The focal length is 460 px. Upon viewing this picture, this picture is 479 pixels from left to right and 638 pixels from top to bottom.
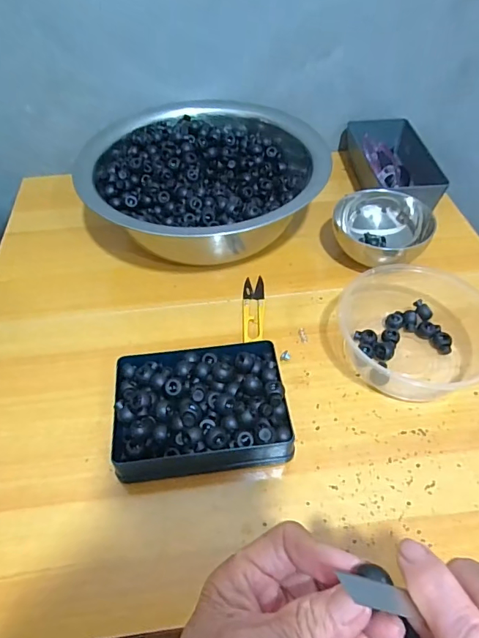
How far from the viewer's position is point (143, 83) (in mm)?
615

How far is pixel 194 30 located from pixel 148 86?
0.304 feet

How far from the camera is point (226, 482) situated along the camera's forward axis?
0.376m

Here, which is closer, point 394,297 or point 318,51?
point 394,297

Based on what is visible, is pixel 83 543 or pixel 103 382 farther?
pixel 103 382

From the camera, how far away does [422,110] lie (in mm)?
682

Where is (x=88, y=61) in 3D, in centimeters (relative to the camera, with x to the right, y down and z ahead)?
(-19.1, -32.5, 57.8)

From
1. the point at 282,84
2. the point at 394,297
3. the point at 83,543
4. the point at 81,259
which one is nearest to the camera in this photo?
the point at 83,543

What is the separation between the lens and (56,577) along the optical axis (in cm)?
32.9

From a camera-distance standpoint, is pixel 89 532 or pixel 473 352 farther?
pixel 473 352

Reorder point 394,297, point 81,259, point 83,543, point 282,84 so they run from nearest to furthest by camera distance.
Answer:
point 83,543, point 394,297, point 81,259, point 282,84

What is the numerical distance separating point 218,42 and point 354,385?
47.1cm

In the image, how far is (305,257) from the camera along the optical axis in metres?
0.551

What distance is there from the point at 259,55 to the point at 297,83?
0.065m

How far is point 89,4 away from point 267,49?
22.3cm

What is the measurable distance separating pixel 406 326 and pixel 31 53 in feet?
1.779

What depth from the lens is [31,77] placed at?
575mm

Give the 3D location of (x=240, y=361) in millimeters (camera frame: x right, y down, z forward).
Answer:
(1, 37, 406)

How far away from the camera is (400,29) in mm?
604

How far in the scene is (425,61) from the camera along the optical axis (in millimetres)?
634

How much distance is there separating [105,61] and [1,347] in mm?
383

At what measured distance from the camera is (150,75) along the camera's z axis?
609 millimetres

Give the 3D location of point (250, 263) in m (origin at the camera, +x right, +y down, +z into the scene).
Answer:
(0.013, -0.066, 0.542)
